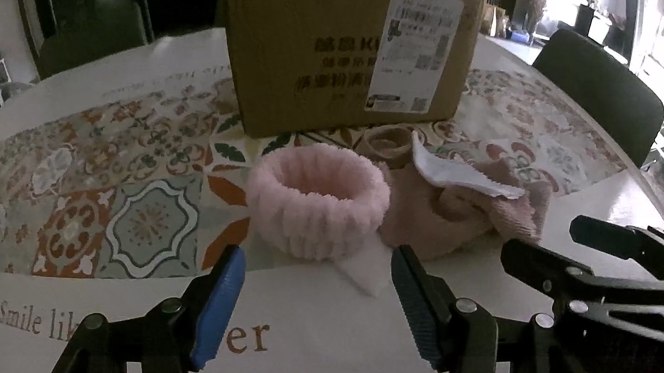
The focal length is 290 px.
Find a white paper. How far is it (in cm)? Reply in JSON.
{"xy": [423, 17], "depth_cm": 20.8}
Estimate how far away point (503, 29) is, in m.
1.888
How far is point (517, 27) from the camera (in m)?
2.060
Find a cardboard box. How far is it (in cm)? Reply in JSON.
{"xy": [327, 47], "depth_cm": 21.9}
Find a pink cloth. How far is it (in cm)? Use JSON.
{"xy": [317, 199], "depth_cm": 15.3}
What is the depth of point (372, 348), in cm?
14.4
